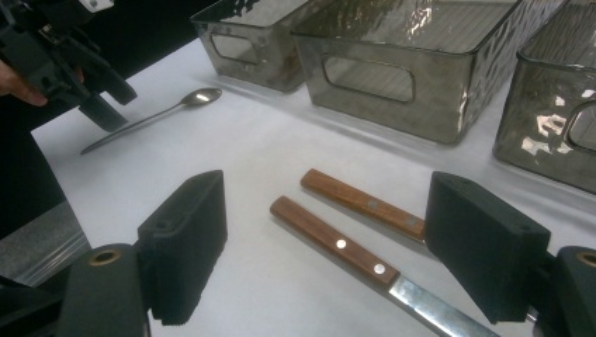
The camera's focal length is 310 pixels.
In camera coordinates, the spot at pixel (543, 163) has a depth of 0.186 m.
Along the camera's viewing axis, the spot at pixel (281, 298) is 0.184 m out.
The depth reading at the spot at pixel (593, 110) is 0.150 m.
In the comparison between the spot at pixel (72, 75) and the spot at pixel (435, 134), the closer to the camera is the spot at pixel (435, 134).
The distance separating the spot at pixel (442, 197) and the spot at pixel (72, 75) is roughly 0.341 m.
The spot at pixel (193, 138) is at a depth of 0.329 m.
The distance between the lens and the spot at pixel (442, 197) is 0.091 m.
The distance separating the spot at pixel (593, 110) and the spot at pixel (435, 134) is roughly 0.091 m.
